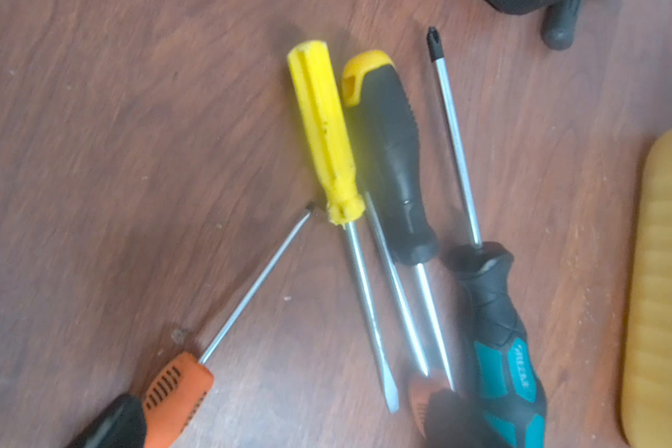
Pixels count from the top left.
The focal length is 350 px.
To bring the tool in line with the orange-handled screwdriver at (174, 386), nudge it left.
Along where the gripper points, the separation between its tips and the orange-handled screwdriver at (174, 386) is 18 millimeters.
